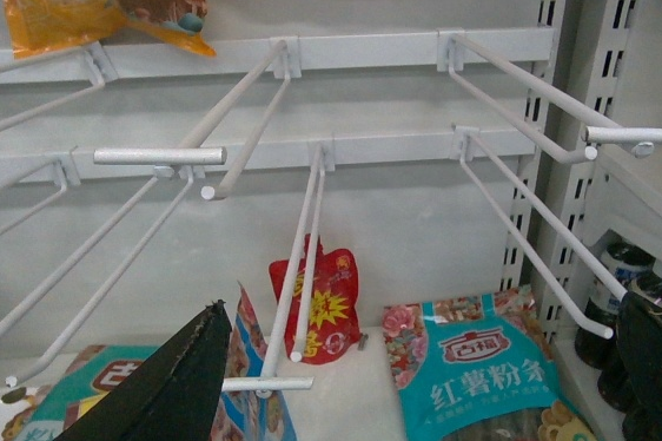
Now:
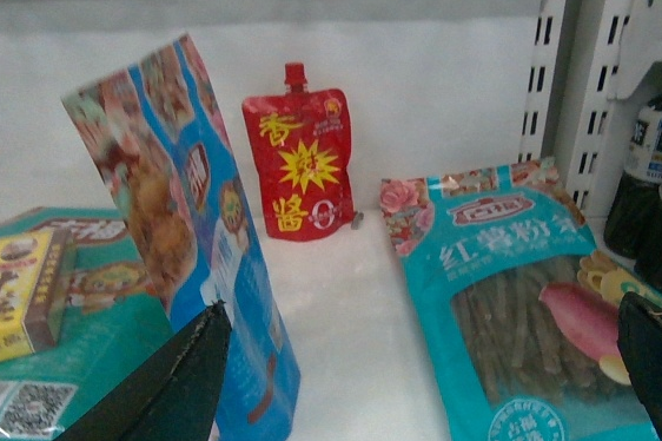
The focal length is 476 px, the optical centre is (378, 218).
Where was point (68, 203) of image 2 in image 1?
[117, 327]
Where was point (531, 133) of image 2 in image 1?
[512, 263]
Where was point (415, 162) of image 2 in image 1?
[412, 290]
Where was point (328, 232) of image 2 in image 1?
[338, 355]
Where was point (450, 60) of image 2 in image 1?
[441, 215]
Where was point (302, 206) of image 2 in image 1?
[317, 339]
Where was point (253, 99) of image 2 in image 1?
[278, 263]
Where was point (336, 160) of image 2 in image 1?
[345, 301]
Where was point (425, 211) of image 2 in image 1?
[420, 339]
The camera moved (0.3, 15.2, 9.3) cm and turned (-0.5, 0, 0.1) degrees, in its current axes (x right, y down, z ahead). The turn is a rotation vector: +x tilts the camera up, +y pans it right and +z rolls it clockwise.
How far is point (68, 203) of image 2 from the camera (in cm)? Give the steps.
Same point in image 1: (117, 327)
Lens distortion: small
Corrected for the turn = (117, 327) rotated by (0.5, 0, -0.1) degrees = (118, 323)
Parallax in y = 323 - 203 = 120 px
Pixels from centre = 323 - 218 = 105 px
Depth = (focal length × move down - pixels from centre × move ahead) / parallax = (476 × 15.2 - 105 × 9.3) / 120 = (7235.2 - 976.5) / 120 = 6258.7 / 120 = 52.2 cm
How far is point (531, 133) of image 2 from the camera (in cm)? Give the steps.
Same point in image 1: (512, 263)
Lens distortion: small
Corrected for the turn = (512, 263) rotated by (0.5, 0, -0.1) degrees = (512, 259)
Parallax in y = 259 - 133 = 126 px
Pixels from centre = 259 - 218 = 41 px
Depth = (focal length × move down - pixels from centre × move ahead) / parallax = (476 × 15.2 - 41 × 9.3) / 126 = (7235.2 - 381.3) / 126 = 6853.9 / 126 = 54.4 cm
